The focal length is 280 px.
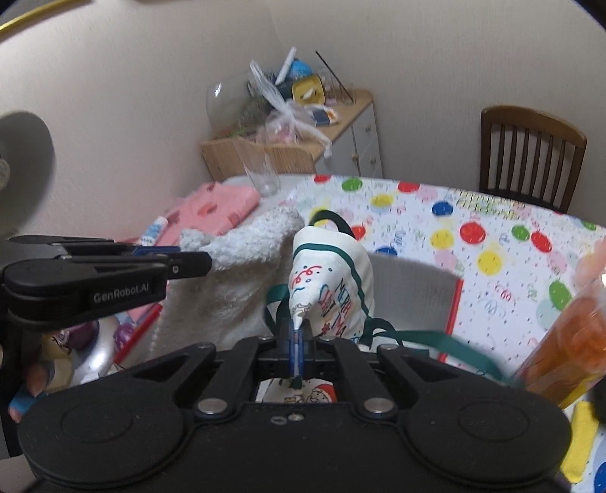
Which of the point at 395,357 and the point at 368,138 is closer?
the point at 395,357

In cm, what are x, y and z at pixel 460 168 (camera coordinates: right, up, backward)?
(66.5, 36.8, -97.4)

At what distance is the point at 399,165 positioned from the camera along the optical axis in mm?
1119

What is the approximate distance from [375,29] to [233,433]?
3.736ft

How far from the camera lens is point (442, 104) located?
0.835 m

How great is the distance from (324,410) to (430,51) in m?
1.100

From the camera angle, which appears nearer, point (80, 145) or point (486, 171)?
point (80, 145)

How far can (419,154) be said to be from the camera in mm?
1031

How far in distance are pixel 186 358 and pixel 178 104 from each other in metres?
0.763

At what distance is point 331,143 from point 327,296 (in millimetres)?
561

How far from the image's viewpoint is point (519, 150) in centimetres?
76.5

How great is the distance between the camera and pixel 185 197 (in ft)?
2.387

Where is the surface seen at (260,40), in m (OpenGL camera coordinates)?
(-0.138, 0.822, -0.825)

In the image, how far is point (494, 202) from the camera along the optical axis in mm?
404

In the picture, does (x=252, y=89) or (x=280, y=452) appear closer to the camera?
(x=280, y=452)

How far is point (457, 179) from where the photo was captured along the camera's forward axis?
3.326 ft

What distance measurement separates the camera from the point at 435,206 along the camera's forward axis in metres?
0.433
